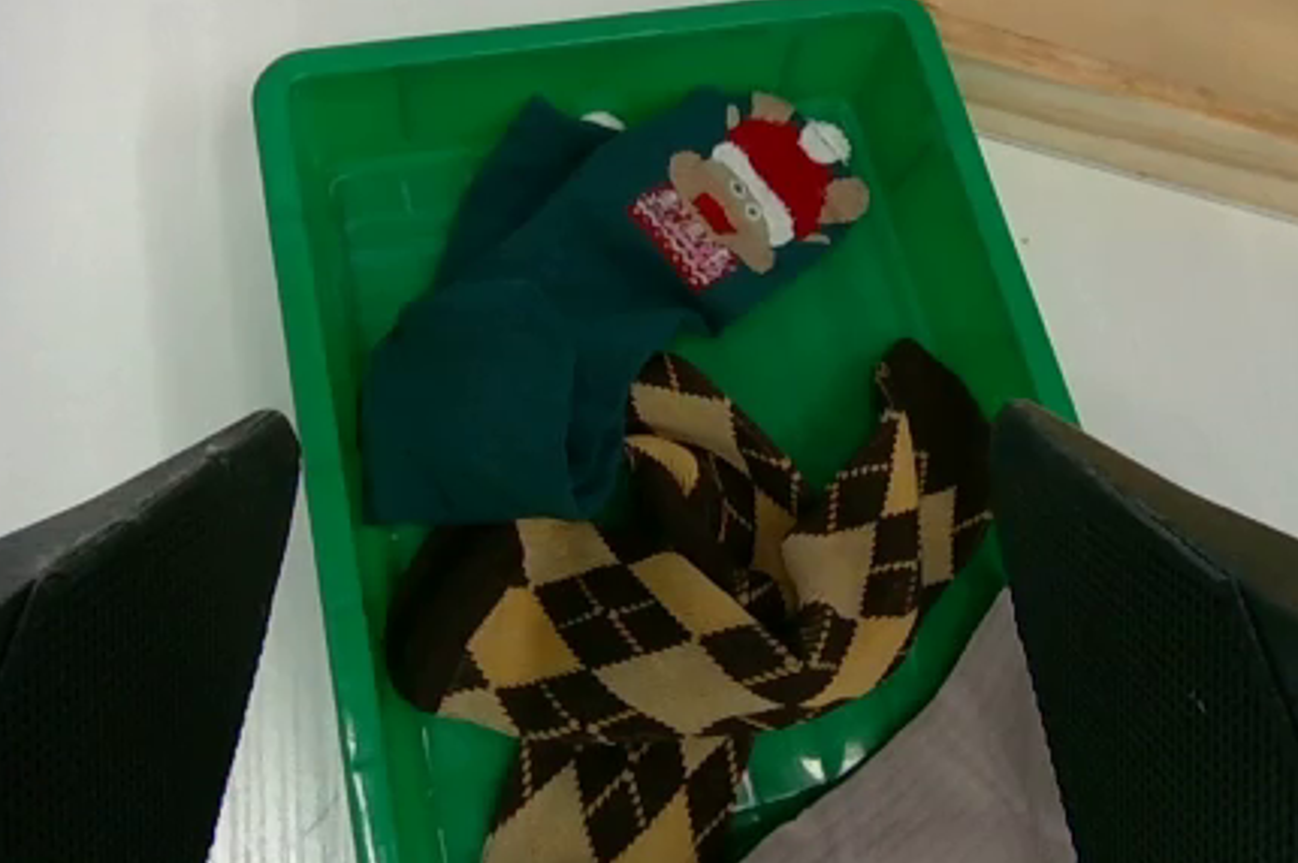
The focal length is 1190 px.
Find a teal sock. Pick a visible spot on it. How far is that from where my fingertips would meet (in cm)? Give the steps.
Where the fingertips would meet: pixel (632, 429), depth ≈ 14.9 cm
Teal sock: pixel (698, 209), depth ≈ 43.6 cm
Forward = object depth - fingertip depth = 43.6 - 14.9 = 28.7 cm
Right of the fingertips ≈ 2.1 cm
Down from the fingertips ≈ -4.5 cm
Straight-line distance = √(forward² + right² + down²) = √(28.7² + 2.1² + (-4.5)²) = 29.1 cm
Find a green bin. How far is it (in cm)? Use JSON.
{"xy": [375, 134], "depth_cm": 43.2}
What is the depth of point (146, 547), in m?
0.10
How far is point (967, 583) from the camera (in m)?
0.42
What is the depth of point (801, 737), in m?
0.39
